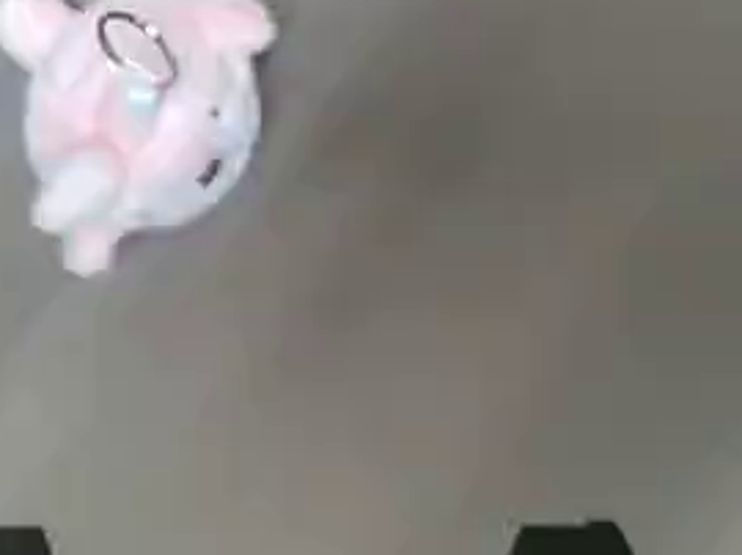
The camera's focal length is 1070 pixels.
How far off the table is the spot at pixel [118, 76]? 0.085 m
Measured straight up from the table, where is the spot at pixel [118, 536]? 0.000 m
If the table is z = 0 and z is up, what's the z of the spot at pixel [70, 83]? 0.078 m
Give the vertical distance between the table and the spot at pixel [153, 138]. 0.075 m
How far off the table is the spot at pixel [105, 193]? 0.080 m
